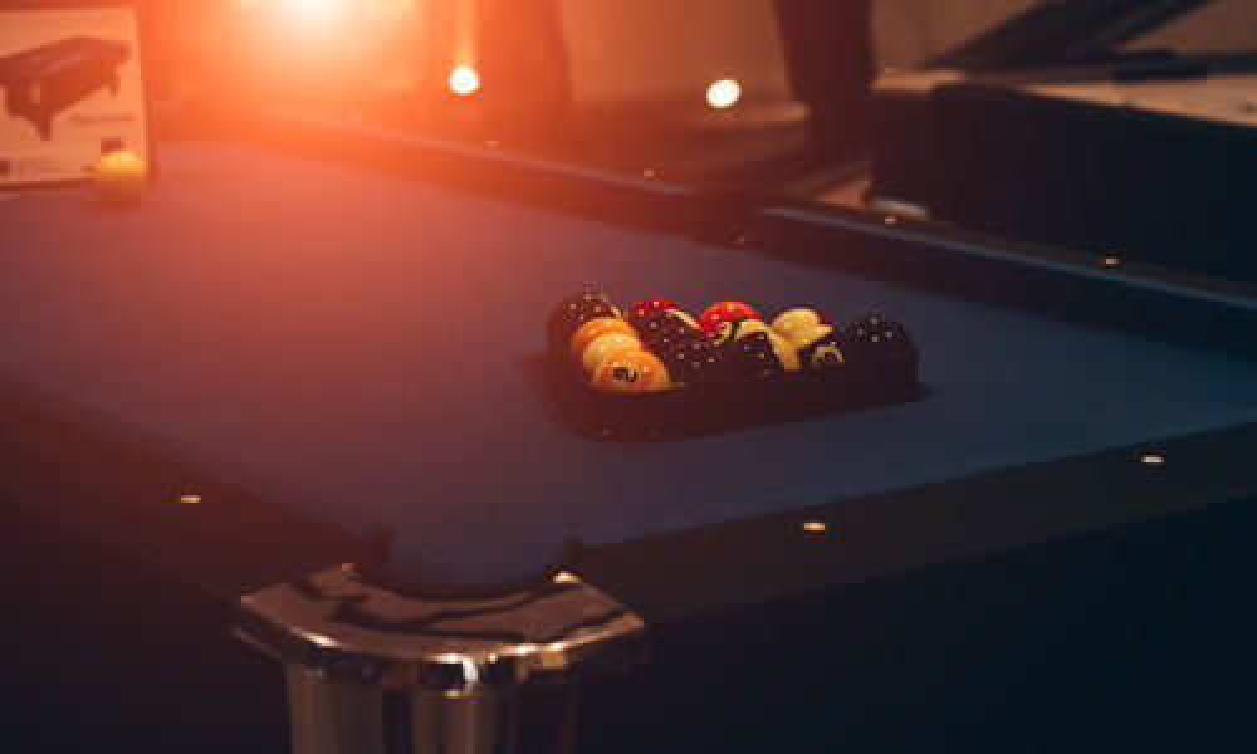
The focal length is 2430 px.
the black billiard ball seen at (876, 343) distance from viewpoint: 185 cm.
the surface at (815, 556) distance from viewpoint: 154 cm.
the billiard ball rack seen at (720, 398) distance from viewpoint: 180 cm.
the surface at (486, 536) distance from viewpoint: 158 cm.
the surface at (916, 539) distance from viewpoint: 157 cm.
the surface at (1112, 647) distance from viewpoint: 164 cm.
